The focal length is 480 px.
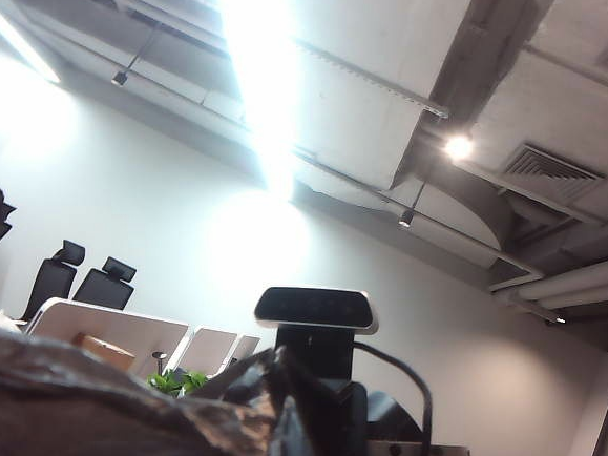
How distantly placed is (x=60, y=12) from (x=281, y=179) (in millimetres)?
2826

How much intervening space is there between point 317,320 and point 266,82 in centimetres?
358.2

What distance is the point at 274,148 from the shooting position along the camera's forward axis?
457.9cm

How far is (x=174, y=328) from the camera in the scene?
7.100 feet

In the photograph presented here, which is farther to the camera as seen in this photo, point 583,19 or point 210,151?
point 210,151

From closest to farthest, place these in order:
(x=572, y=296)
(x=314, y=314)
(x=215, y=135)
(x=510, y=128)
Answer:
1. (x=314, y=314)
2. (x=510, y=128)
3. (x=572, y=296)
4. (x=215, y=135)

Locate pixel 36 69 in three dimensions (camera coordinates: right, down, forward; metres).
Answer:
(-3.145, -1.861, 5.743)

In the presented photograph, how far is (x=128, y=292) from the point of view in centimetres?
472.5

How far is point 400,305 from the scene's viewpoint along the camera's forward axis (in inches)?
205.26

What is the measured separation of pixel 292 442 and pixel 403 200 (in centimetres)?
480.0

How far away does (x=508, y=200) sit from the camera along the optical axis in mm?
4760

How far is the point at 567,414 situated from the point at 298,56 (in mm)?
4608

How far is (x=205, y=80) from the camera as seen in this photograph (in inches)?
190.09

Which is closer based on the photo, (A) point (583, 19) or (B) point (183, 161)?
(A) point (583, 19)

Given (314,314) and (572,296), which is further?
(572,296)

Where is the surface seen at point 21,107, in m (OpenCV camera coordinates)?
(-3.197, -1.365, 5.544)

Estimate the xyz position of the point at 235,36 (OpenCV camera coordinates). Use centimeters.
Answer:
(-46.8, -131.8, 329.9)

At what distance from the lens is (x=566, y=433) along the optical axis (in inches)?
194.70

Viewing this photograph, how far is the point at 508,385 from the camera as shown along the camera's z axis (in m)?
5.059

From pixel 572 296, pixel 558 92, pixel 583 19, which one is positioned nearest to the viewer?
pixel 583 19

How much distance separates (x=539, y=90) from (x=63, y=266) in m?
3.449

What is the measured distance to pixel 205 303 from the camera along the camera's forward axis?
4.930 m

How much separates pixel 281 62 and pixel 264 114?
883mm
